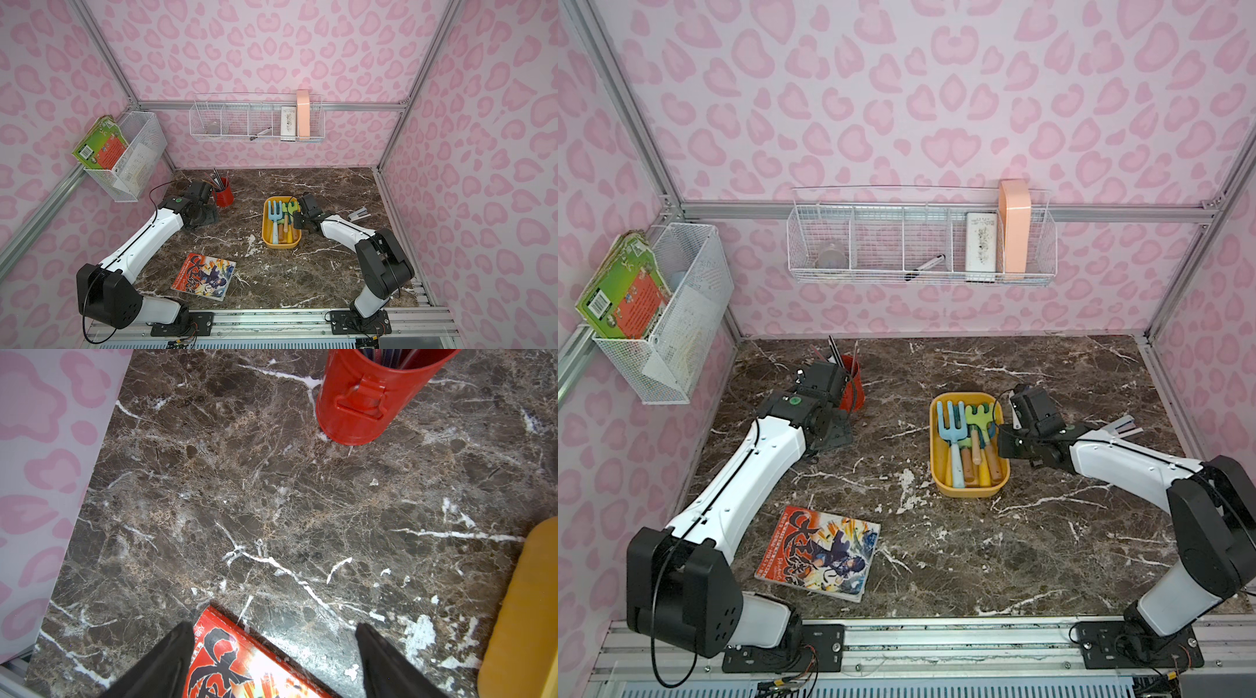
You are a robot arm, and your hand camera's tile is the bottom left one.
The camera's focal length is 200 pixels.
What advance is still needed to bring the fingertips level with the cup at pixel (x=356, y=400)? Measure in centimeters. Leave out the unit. 12.4
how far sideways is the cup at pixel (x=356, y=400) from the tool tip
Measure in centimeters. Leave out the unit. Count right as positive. 6.8
